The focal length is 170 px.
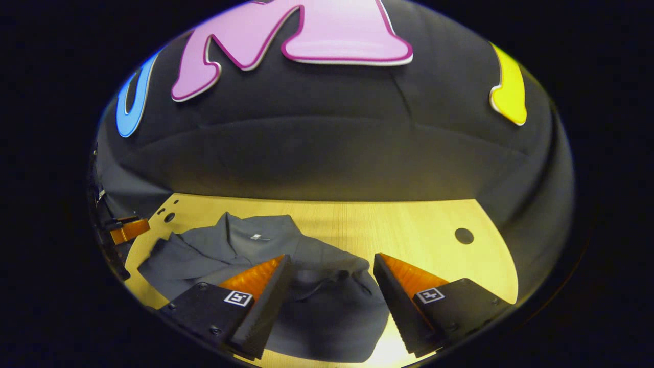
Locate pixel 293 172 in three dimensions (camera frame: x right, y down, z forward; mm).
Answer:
(-66, -34, 306)

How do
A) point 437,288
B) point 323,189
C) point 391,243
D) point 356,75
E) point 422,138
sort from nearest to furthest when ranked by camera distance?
1. point 437,288
2. point 356,75
3. point 422,138
4. point 391,243
5. point 323,189

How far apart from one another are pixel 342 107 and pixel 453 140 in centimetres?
19.8

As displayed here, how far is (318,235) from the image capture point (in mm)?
320

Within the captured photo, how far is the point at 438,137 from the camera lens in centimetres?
21.1

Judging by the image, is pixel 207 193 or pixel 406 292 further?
pixel 207 193

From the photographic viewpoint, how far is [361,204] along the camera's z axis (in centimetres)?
38.8

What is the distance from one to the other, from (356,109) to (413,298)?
0.229m

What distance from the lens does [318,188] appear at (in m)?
0.348

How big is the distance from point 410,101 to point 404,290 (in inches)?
9.13

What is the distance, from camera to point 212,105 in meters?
0.174

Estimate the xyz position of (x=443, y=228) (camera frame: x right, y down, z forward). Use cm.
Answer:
(26.2, 10.3, 29.5)

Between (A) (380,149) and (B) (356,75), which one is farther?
(A) (380,149)

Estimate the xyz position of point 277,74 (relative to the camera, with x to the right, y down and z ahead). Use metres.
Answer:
(-0.062, -0.159, 0.149)

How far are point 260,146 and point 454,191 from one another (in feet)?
1.477

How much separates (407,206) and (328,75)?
35.5cm

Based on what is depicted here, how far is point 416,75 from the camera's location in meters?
0.134

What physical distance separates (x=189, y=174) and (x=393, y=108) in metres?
0.490

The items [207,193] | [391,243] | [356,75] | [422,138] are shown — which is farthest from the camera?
[207,193]

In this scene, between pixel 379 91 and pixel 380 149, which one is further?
pixel 380 149

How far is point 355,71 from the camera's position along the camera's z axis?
0.146 m

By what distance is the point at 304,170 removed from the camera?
0.300 m

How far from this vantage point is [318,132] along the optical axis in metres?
0.226
